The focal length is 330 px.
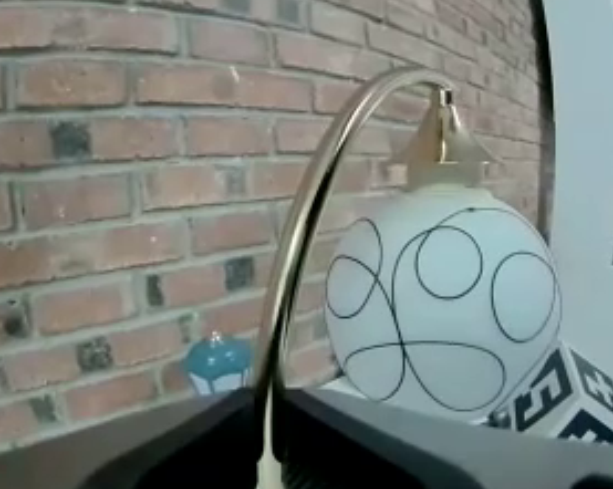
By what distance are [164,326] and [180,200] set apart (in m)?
0.153

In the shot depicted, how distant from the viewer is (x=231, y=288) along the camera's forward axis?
0.420 meters

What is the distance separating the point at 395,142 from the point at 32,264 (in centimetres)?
56.7

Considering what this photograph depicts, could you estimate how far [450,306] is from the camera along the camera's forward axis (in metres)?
0.148

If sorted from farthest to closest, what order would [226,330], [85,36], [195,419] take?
[226,330], [85,36], [195,419]

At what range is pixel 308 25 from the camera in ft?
1.386

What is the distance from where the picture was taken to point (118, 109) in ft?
0.975

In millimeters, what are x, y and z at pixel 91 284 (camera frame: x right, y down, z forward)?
(-226, 45, 310)

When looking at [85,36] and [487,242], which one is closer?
[487,242]

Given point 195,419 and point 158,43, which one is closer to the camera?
point 195,419

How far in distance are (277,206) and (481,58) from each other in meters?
0.728

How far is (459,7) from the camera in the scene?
67.4 cm

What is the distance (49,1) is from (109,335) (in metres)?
0.366

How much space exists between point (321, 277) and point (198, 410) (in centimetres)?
43.1

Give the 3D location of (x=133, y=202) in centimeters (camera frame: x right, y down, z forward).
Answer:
(-18.4, -4.5, 32.5)

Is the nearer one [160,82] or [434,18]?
[160,82]

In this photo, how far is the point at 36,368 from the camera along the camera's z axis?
0.281 meters

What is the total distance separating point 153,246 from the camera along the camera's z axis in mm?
347

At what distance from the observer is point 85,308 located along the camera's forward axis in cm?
30.8

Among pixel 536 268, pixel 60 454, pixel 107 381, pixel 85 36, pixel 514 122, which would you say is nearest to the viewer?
pixel 60 454

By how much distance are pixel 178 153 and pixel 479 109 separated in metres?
0.760

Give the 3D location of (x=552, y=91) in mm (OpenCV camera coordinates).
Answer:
(1089, -644, 1237)

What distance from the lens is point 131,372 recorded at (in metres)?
0.352
